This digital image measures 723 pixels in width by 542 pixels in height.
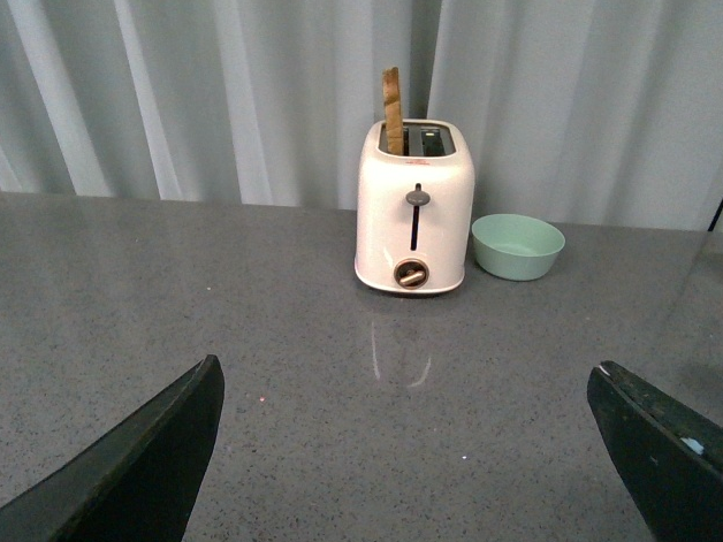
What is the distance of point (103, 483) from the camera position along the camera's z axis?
0.063 meters

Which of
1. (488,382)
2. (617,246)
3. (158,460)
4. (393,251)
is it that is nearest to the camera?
(158,460)

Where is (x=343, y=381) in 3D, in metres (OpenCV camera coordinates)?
(-0.017, 0.106, 0.438)

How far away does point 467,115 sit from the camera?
26.82 inches

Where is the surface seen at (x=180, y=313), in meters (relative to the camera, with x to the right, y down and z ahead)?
(-0.210, 0.049, 0.530)

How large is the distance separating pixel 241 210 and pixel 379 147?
0.349 meters

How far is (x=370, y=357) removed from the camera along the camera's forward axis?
46.7 centimetres

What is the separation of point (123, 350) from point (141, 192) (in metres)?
0.454

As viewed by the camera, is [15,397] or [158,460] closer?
[158,460]

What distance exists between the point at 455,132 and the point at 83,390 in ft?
1.701

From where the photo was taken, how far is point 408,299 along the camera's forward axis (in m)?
0.557

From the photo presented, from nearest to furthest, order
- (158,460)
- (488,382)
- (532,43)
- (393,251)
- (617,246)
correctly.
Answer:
(158,460) → (488,382) → (393,251) → (532,43) → (617,246)

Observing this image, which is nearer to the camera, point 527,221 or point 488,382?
point 488,382

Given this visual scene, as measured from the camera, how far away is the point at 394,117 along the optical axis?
0.537 metres

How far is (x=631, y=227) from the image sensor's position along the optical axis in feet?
2.449

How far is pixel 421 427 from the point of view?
39.1 cm

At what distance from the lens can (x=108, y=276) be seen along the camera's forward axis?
1.960 ft

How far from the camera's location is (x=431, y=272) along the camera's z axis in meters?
0.524

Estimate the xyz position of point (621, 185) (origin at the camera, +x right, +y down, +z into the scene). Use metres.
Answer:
(0.406, -0.133, 0.716)

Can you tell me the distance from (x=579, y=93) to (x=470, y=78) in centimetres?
15.5

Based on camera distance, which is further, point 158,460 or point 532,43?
point 532,43

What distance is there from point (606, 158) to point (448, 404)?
1.628ft

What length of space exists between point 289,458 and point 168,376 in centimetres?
15.8
